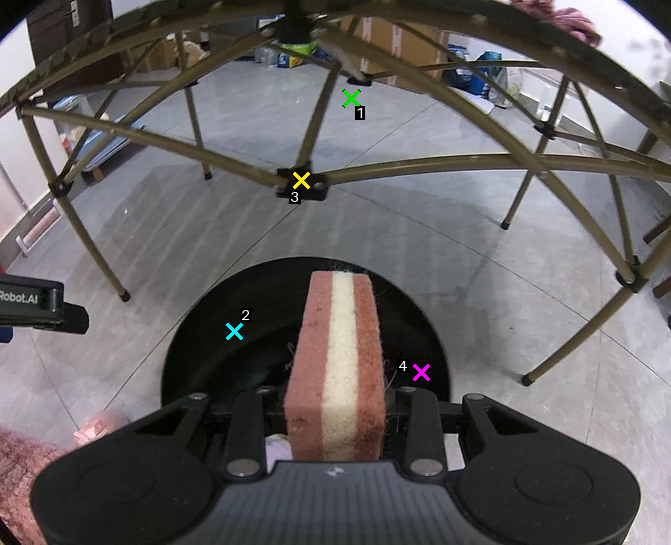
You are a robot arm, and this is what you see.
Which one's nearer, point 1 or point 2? point 2
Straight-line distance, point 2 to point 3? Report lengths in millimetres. 155mm
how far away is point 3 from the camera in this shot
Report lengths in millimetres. 265mm
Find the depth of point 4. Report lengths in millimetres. 257mm
